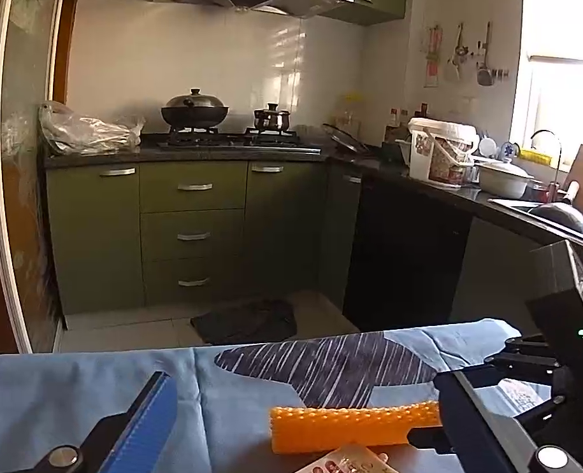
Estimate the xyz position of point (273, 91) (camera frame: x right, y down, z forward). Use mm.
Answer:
(-111, -843, 2171)

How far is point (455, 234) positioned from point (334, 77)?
5.026ft

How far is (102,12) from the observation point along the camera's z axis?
1.645m

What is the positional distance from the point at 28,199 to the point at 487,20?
82.57 inches

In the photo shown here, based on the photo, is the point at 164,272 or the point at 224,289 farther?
the point at 224,289

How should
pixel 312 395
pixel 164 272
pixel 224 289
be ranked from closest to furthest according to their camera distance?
1. pixel 312 395
2. pixel 164 272
3. pixel 224 289

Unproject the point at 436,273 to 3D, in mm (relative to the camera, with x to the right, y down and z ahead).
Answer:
(480, 117, 1235)

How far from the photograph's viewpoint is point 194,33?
6.196ft

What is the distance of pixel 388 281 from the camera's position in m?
1.482

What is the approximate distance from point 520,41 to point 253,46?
140.0cm

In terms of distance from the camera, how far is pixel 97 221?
150.6 centimetres

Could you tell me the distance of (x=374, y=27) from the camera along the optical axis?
7.106 feet

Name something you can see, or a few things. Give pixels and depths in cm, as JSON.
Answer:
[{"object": "stove", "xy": [225, 140], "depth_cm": 182.9}]

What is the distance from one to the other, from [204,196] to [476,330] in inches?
54.83

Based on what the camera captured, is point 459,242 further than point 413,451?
Yes

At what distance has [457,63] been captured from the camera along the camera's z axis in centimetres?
171.7

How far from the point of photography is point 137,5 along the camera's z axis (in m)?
1.711

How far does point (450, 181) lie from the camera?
126.2cm
